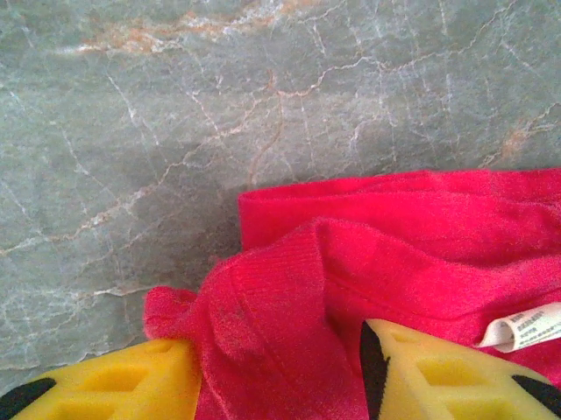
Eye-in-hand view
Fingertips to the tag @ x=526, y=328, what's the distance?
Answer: Close to 7.5cm.
